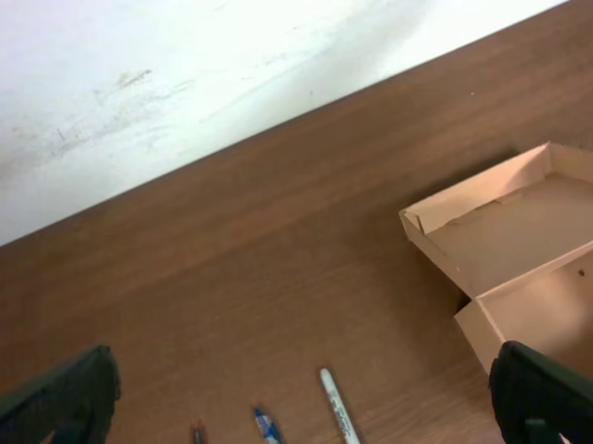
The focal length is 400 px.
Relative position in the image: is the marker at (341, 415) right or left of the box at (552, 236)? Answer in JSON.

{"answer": "left"}

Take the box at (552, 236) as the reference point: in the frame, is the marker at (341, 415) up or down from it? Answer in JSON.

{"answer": "down"}

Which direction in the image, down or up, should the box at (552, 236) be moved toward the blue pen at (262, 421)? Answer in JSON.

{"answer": "down"}

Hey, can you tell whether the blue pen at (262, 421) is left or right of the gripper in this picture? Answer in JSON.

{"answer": "left"}

